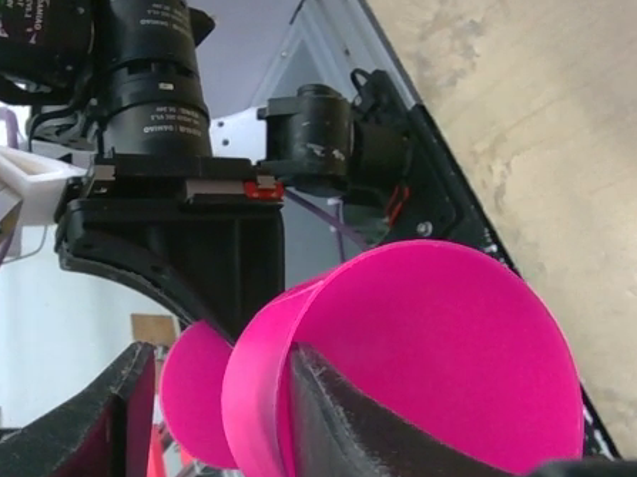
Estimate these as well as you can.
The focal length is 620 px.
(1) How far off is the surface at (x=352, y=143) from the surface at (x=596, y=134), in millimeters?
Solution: 185 millimeters
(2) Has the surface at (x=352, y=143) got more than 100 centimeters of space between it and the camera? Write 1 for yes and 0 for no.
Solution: 0
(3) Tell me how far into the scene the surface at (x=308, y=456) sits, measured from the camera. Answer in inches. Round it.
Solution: 4 inches
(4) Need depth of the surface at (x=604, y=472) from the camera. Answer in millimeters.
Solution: 35 millimeters
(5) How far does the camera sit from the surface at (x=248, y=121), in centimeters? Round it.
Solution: 54 centimeters
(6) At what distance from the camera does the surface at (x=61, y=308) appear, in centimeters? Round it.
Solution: 274 centimeters
